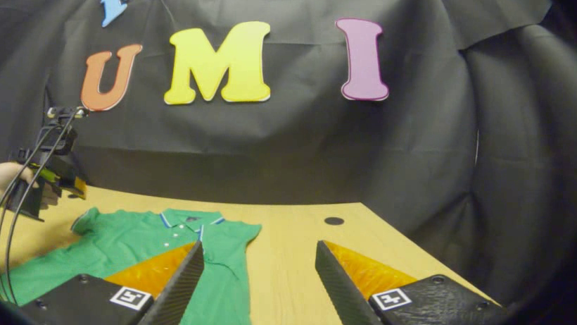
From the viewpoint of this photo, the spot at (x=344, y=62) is 612 mm away.
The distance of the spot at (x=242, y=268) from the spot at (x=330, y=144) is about 464 mm.
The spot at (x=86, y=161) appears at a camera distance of 615 mm.
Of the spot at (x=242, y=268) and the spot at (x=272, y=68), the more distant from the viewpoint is the spot at (x=272, y=68).
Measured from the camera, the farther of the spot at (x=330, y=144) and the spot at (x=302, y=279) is the spot at (x=330, y=144).
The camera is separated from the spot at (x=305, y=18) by 610 mm.
